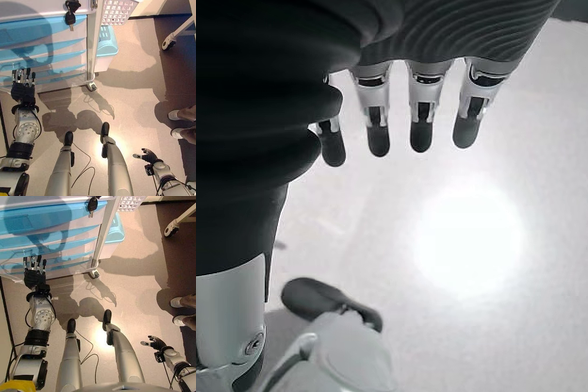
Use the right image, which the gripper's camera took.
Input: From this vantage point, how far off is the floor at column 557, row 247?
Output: ~48 cm.
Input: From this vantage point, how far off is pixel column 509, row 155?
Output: ~50 cm.
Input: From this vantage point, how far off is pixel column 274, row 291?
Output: ~46 cm.
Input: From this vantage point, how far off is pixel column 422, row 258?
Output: ~48 cm.
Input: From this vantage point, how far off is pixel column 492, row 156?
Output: ~50 cm.
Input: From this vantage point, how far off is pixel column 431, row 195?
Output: ~49 cm.
